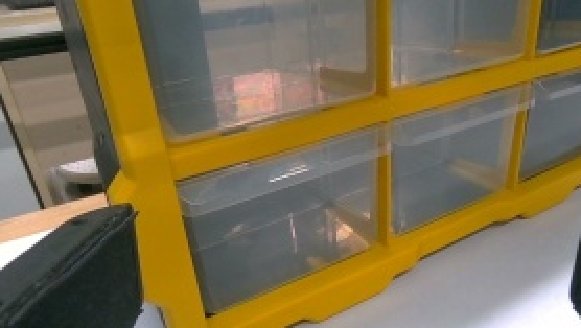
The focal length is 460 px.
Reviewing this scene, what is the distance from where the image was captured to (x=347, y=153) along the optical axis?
232mm

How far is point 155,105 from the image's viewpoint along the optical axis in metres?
0.180

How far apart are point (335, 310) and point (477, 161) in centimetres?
14.3

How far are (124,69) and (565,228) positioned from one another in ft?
1.035

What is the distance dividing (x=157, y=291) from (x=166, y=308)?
0.011m

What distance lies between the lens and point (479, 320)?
24.8 cm

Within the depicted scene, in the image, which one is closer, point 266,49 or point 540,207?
point 266,49

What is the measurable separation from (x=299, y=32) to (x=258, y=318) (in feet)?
0.476

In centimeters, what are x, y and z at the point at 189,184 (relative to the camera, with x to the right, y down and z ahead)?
(-4.4, 0.9, 19.8)

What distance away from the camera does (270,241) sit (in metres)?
0.242

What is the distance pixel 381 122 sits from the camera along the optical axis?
0.795 feet

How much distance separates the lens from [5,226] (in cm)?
44.7

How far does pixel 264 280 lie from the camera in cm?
24.9

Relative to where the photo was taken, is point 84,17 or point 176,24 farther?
point 176,24

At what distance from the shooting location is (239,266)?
23.7 cm

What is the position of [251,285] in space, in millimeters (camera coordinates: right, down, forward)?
(-21, 66, 245)

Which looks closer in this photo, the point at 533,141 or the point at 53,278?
the point at 53,278

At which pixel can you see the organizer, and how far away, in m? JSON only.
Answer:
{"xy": [155, 161], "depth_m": 0.183}
